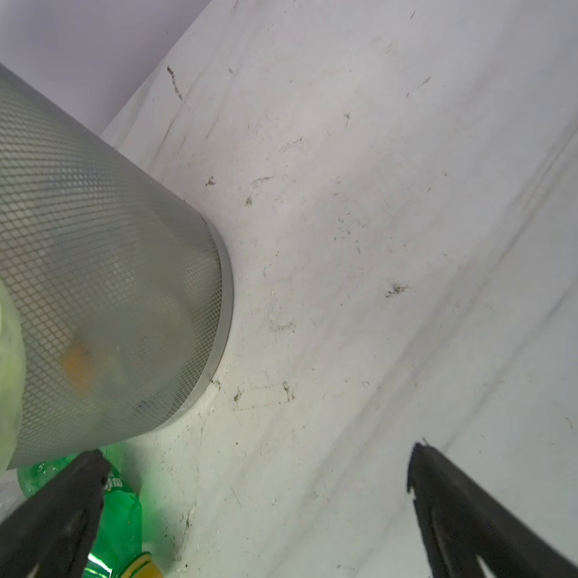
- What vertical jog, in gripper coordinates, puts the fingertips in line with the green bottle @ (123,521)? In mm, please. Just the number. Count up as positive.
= -174
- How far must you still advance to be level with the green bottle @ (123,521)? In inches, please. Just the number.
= 3.2
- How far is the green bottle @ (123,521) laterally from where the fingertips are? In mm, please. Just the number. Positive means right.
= -101
